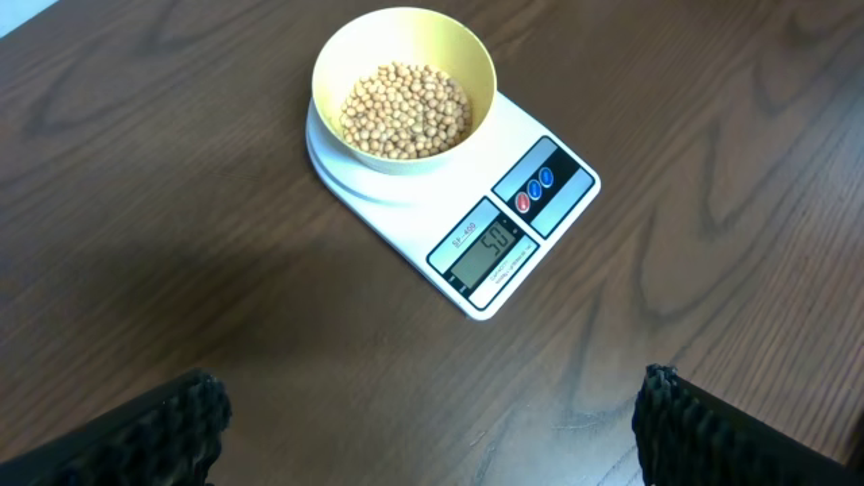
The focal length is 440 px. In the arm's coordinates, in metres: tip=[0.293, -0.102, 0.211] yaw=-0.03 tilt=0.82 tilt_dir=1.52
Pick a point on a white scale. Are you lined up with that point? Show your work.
White scale: at (473, 218)
Going straight down, the gripper lands at: (426, 405)
Error right in the picture ≈ 0.031 m
Error up in the picture ≈ 0.128 m
Picture right, in the arm's axes = (cos(yaw), sin(yaw)) = (cos(-0.03), sin(-0.03)) = (1.000, -0.030)
Picture up, in the arm's axes = (-sin(yaw), cos(yaw)) = (0.030, 1.000)
Move = error right · picture right + error up · picture up = 0.031 · (1.000, -0.030) + 0.128 · (0.030, 1.000) = (0.035, 0.127) m
Goal = tip + move = (0.293, -0.102) + (0.035, 0.127) = (0.328, 0.025) m
Distance to move = √(0.035² + 0.127²) = 0.132 m
Lined up (within 0.02 m)? 0.132 ≥ 0.02, so no
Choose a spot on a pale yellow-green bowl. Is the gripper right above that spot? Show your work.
Pale yellow-green bowl: at (412, 35)
Going straight down, the gripper lands at: (426, 405)
Error right in the picture ≈ -0.014 m
Error up in the picture ≈ 0.249 m
Picture right, in the arm's axes = (cos(yaw), sin(yaw)) = (cos(-0.03), sin(-0.03)) = (1.000, -0.030)
Picture up, in the arm's axes = (-sin(yaw), cos(yaw)) = (0.030, 1.000)
Move = error right · picture right + error up · picture up = -0.014 · (1.000, -0.030) + 0.249 · (0.030, 1.000) = (-0.007, 0.249) m
Goal = tip + move = (0.293, -0.102) + (-0.007, 0.249) = (0.286, 0.147) m
Distance to move = √((-0.007)² + 0.249²) = 0.249 m
Lined up (within 0.02 m)? 0.249 ≥ 0.02, so no
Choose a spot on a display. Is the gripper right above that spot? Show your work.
Display: at (493, 243)
Going straight down, the gripper lands at: (426, 405)
Error right in the picture ≈ 0.046 m
Error up in the picture ≈ 0.109 m
Picture right, in the arm's axes = (cos(yaw), sin(yaw)) = (cos(-0.03), sin(-0.03)) = (1.000, -0.030)
Picture up, in the arm's axes = (-sin(yaw), cos(yaw)) = (0.030, 1.000)
Move = error right · picture right + error up · picture up = 0.046 · (1.000, -0.030) + 0.109 · (0.030, 1.000) = (0.049, 0.108) m
Goal = tip + move = (0.293, -0.102) + (0.049, 0.108) = (0.342, 0.006) m
Distance to move = √(0.049² + 0.108²) = 0.119 m
Lined up (within 0.02 m)? 0.119 ≥ 0.02, so no
